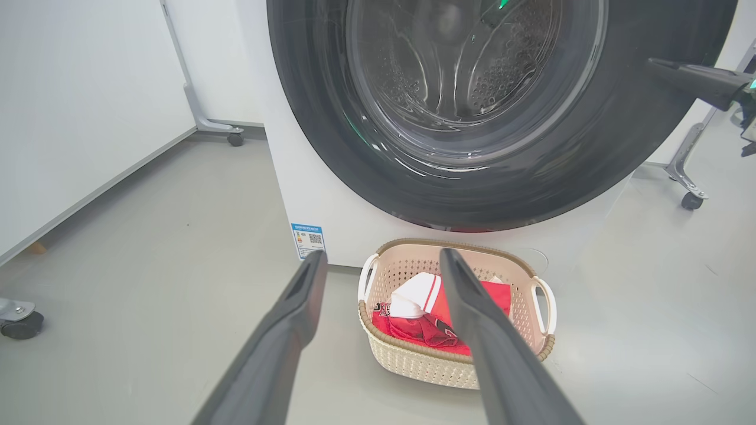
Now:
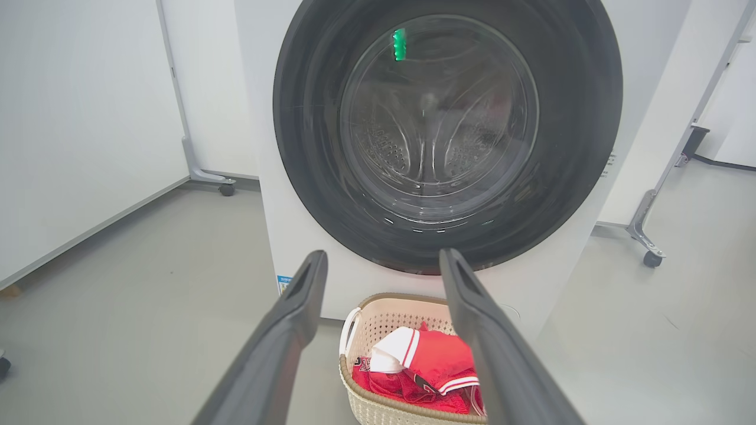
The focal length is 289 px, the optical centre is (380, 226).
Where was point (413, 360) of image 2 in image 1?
[434, 305]
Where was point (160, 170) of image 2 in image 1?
[166, 122]
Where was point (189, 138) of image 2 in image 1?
[191, 85]
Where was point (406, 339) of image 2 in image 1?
[427, 285]
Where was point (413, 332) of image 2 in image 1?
[434, 277]
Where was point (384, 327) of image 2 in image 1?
[403, 273]
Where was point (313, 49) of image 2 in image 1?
out of view
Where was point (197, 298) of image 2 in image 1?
[215, 251]
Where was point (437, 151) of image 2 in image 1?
[459, 80]
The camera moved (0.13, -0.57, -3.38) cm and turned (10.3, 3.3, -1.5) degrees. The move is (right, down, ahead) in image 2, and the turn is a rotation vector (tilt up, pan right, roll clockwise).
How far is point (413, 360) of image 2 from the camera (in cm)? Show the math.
Same point in image 1: (434, 305)
Lens distortion: small
Corrected for the turn = (434, 305) rotated by (-10.3, -3.3, 1.5) degrees = (417, 365)
Disparity in y = 365 - 360 = 5 px, too small to triangulate
Depth by eye ≈ 46.1 cm
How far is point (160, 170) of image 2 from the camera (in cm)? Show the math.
Same point in image 1: (166, 122)
Lens distortion: small
Corrected for the turn = (166, 122) rotated by (-10.3, -3.3, 1.5) degrees = (153, 169)
Disparity in x = 153 - 160 = -7 px, too small to triangulate
Depth by eye ≈ 100.9 cm
